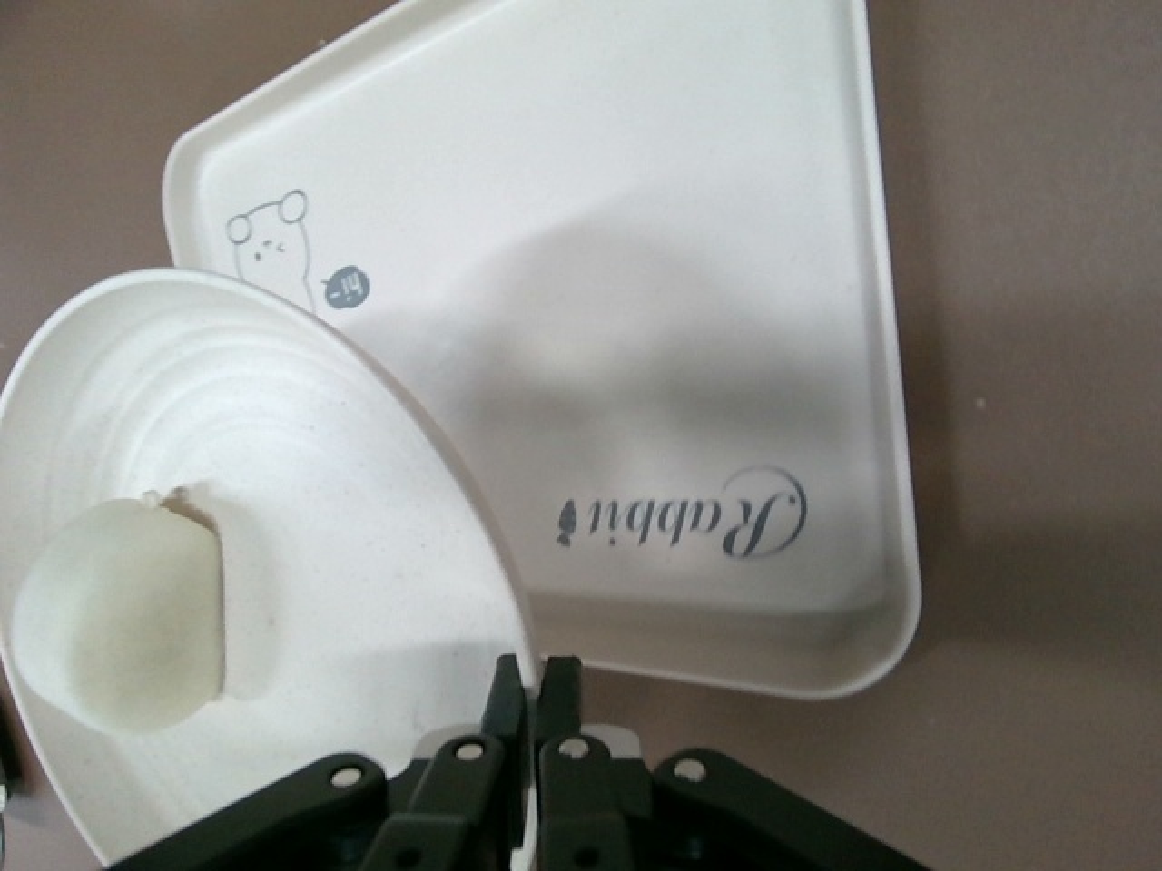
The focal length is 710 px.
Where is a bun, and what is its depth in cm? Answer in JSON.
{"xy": [120, 614], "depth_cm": 17.8}
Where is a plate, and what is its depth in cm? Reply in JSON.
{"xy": [311, 545], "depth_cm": 18.7}
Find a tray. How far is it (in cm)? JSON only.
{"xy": [654, 291], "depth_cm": 20.9}
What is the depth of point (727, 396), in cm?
20.3
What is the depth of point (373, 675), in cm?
18.6
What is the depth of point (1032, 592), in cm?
17.2
